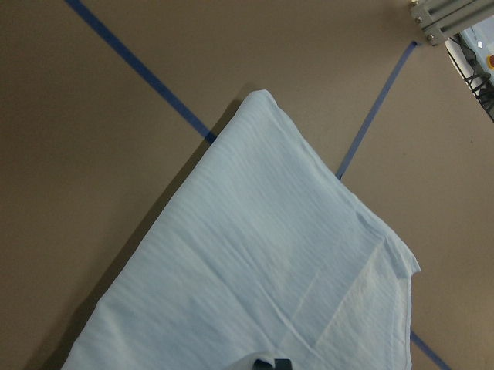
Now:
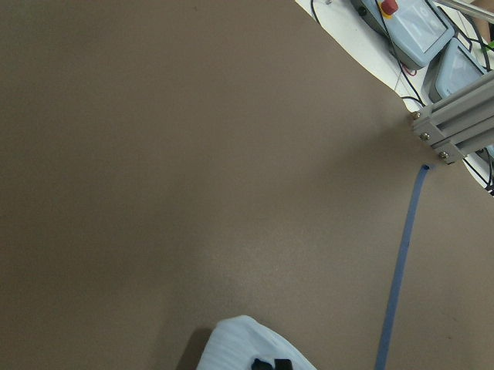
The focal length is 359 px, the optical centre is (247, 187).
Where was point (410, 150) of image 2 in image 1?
[405, 29]
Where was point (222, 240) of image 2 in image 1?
[267, 46]
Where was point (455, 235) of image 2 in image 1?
[426, 96]
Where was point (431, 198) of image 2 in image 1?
[413, 66]
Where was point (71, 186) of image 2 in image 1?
out of view
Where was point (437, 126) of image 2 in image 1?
[428, 10]
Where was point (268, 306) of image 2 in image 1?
[290, 92]
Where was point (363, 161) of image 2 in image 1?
[367, 26]
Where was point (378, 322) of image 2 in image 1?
[357, 127]
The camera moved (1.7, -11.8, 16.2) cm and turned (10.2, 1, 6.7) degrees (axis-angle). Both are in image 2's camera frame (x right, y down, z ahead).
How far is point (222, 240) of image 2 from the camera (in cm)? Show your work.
In image 1: (267, 46)
Lens distortion: small
Without the rotation = (267, 46) rotated by (-10.2, -1, -6.7) degrees = (248, 115)
Shift in y = 115 - 240 = -125 px
Pixels from centre = 115 - 187 = -72 px
Depth = (focal length * move down - pixels from centre * move ahead) / shift = (359 * (-11.8) - (-72) * 16.2) / (-125) = (-4236.2 - (-1166.4)) / (-125) = -3069.8 / (-125) = 24.6 cm
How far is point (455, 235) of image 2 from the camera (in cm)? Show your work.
In image 1: (426, 96)
Lens distortion: small
Without the rotation = (426, 96) rotated by (-10.2, -1, -6.7) degrees = (405, 143)
Shift in y = 143 - 235 = -92 px
Pixels from centre = 143 - 187 = -44 px
Depth = (focal length * move down - pixels from centre * move ahead) / shift = (359 * (-11.8) - (-44) * 16.2) / (-92) = (-4236.2 - (-712.8)) / (-92) = -3523.4 / (-92) = 38.3 cm
